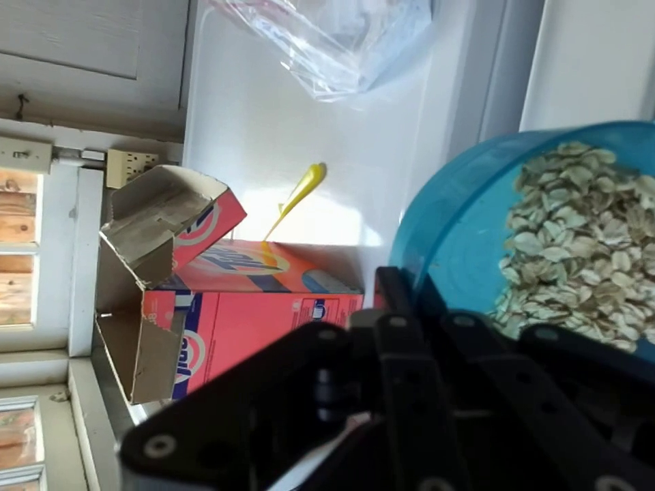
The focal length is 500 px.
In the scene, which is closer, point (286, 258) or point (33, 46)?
point (286, 258)

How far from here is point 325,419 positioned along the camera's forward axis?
0.403 feet

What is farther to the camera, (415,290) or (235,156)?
(235,156)

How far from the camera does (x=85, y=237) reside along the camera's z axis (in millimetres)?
1062

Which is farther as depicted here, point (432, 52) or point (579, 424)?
point (432, 52)

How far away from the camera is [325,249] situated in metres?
0.568

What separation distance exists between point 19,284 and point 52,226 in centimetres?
143.6

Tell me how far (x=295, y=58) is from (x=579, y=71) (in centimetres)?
26.3

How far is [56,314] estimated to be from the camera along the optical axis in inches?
42.54

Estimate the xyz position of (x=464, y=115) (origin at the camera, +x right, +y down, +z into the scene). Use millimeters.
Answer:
(113, -107, 419)

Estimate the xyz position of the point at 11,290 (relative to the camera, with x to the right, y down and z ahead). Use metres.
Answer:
(-1.422, 0.204, 2.198)

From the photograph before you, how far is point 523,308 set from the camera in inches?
7.81

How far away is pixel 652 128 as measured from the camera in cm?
15.8

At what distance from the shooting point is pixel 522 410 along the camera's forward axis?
89 millimetres

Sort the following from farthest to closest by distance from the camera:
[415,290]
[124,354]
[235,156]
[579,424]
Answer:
[235,156] → [124,354] → [415,290] → [579,424]

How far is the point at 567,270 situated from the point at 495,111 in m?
0.270

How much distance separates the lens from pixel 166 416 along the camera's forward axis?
9.1cm

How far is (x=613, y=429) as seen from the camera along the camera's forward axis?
4.35 inches

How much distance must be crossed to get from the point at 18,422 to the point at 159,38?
864mm

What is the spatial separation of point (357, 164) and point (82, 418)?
0.724m

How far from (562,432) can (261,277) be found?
40.5 cm

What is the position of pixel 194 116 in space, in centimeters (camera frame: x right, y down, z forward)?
(-25.6, -24.8, 95.6)

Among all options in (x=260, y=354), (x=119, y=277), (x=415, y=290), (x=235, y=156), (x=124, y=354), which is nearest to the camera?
(x=260, y=354)
